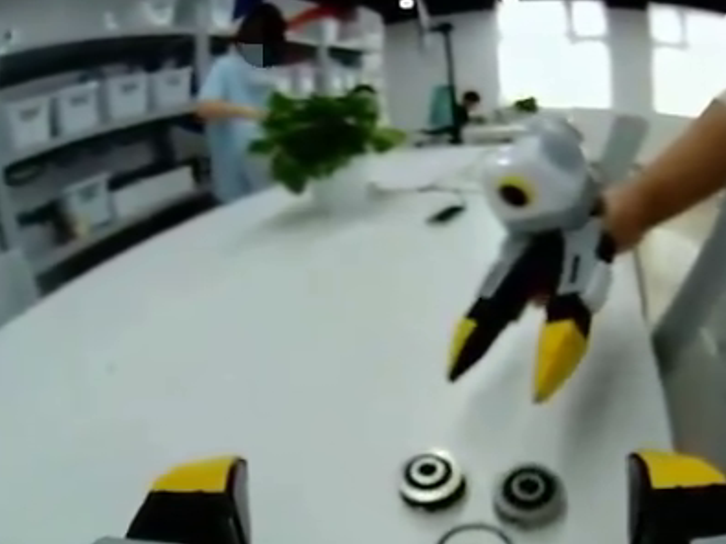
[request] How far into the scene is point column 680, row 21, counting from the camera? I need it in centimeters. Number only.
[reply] 299.3
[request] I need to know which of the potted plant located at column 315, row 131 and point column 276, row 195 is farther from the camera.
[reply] point column 276, row 195
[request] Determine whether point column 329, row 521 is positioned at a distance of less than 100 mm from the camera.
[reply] No
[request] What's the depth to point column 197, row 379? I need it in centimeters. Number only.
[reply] 38.0
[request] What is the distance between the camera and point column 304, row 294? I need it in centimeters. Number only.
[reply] 52.9
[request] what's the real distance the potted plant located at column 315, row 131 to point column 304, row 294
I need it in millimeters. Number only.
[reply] 434
